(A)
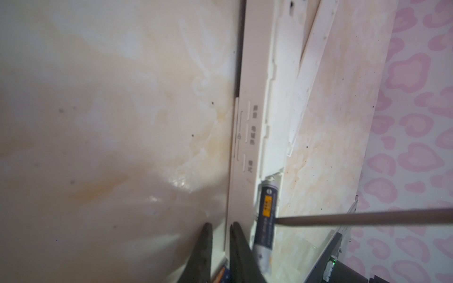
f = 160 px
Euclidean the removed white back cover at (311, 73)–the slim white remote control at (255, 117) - 10.6 cm.
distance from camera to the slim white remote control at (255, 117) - 8.1 cm.
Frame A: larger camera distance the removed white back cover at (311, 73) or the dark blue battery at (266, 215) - The removed white back cover.
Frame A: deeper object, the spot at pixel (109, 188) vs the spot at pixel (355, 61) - The spot at pixel (355, 61).
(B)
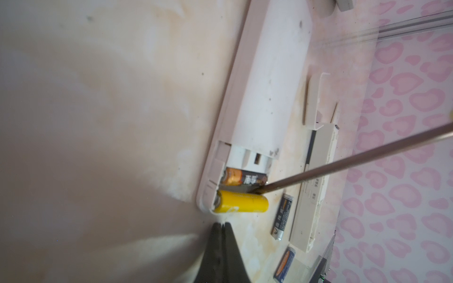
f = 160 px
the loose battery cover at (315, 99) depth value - 15.9 cm.
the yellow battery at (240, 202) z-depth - 8.9 cm.
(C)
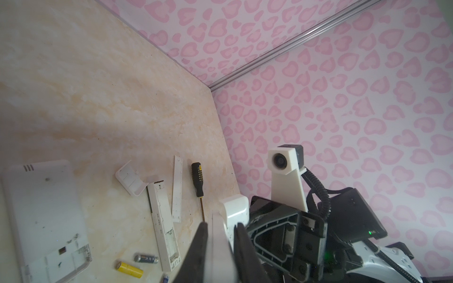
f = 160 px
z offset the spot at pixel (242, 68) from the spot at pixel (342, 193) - 59.8 cm.
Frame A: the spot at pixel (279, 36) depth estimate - 7.2 cm.
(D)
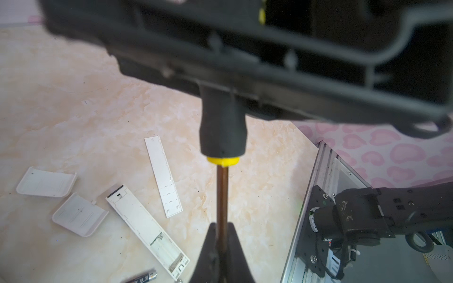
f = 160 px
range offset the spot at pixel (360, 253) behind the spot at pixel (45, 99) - 9.9 cm.
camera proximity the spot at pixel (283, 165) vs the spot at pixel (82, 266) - The spot at pixel (82, 266).
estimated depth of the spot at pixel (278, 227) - 35.0 cm.
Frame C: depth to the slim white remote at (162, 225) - 29.4 cm.
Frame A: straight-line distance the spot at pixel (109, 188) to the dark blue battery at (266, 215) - 7.4 cm.
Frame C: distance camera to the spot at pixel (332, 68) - 70.8 cm.
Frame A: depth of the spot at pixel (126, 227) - 6.6 cm.
